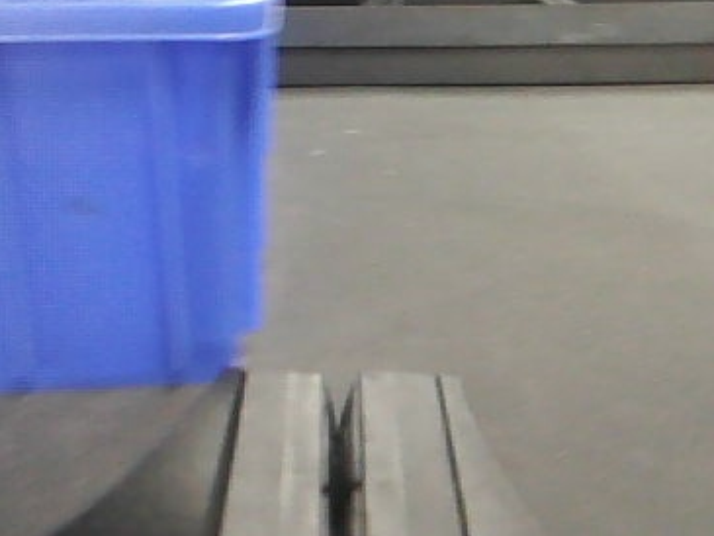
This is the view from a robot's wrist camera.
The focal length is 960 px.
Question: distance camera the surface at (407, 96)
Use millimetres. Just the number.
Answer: 920

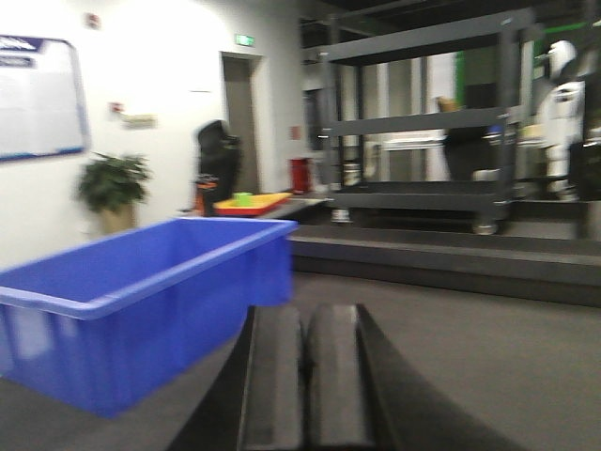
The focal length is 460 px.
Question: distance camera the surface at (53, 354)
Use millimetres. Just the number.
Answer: 637

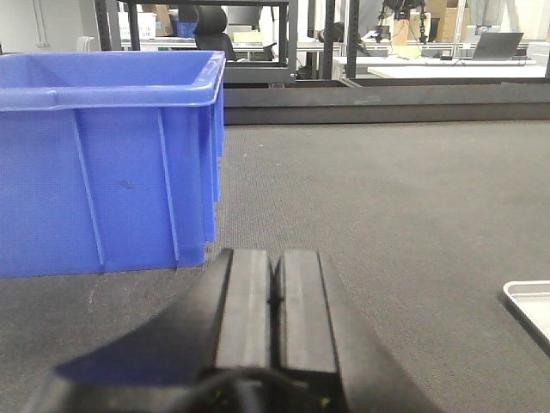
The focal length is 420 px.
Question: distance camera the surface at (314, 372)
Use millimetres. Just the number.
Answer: 71

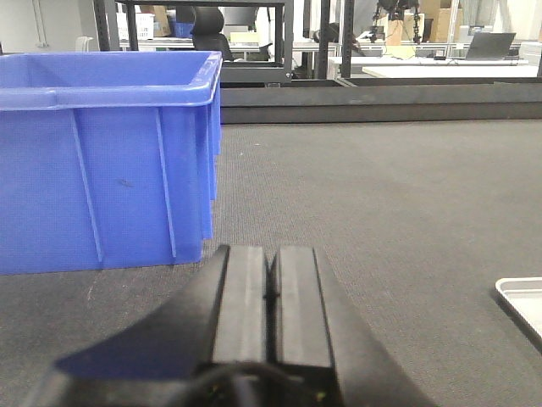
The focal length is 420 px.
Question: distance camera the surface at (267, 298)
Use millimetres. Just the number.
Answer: 92

